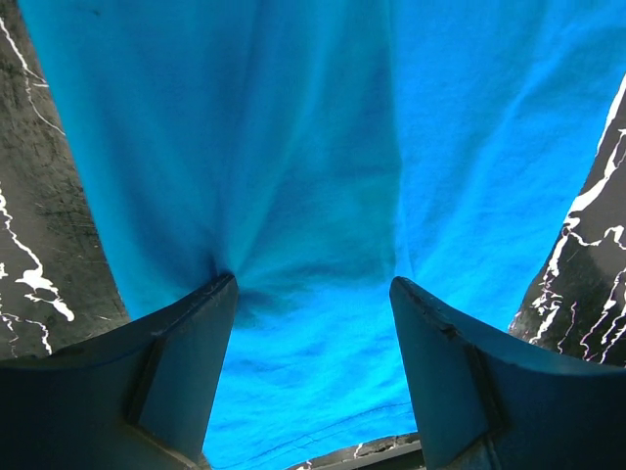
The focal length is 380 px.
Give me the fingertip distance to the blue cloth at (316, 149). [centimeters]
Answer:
About 5.4 cm.
